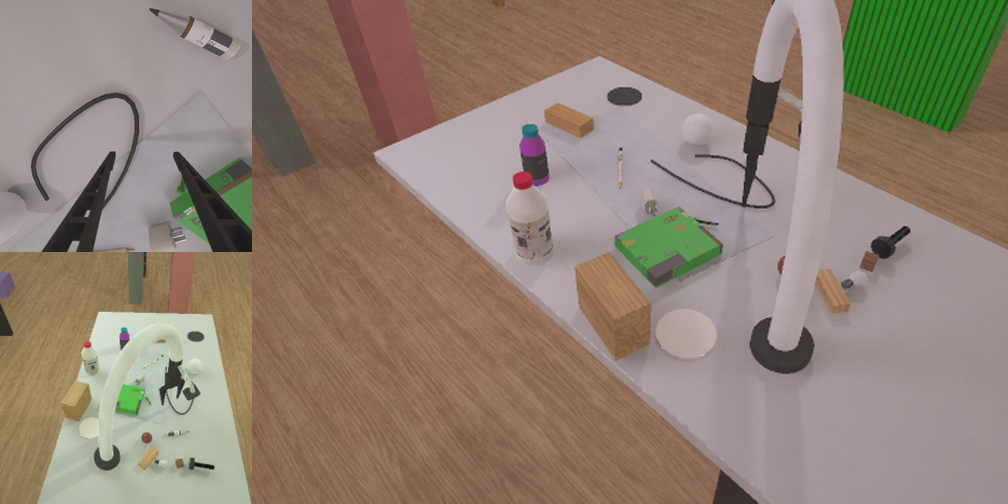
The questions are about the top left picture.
Operator: How far is the marker seen at 200,33 from my fingertips?
(A) 71 mm
(B) 40 mm
(C) 125 mm
(D) 219 mm
Robot: (C)
Operator: What's the approach-axis offset to the box seen at 242,201 from the fingertips? Roughly is fine.
Robot: 9 mm
Operator: how do i move the hand so it points straight at the bolt seen at 180,187, left/right and up/down
(A) 56 mm to the left, then 74 mm down
(B) 56 mm to the left, then 74 mm up
(C) 56 mm to the right, then 74 mm up
(D) 56 mm to the right, then 74 mm down
Robot: (D)
Operator: 40 mm forward along the gripper axis — would that still leave it short of the bolt seen at 180,187?
(A) Yes
(B) No
Robot: (B)
Operator: how far is the plug seen at 164,237 in front of gripper along the direction its pointing
Roughly is fine.
Robot: 10 mm
Operator: What's the left-right and up-down distance between where the gripper is pointing and the box seen at 242,201?
(A) 134 mm to the right, then 79 mm down
(B) 134 mm to the left, then 79 mm up
(C) 134 mm to the left, then 79 mm down
(D) 134 mm to the right, then 79 mm up
Robot: (A)
Operator: you need to point at the plug seen at 164,237 - up or down in your camera picture?
(A) up
(B) down
Robot: (B)
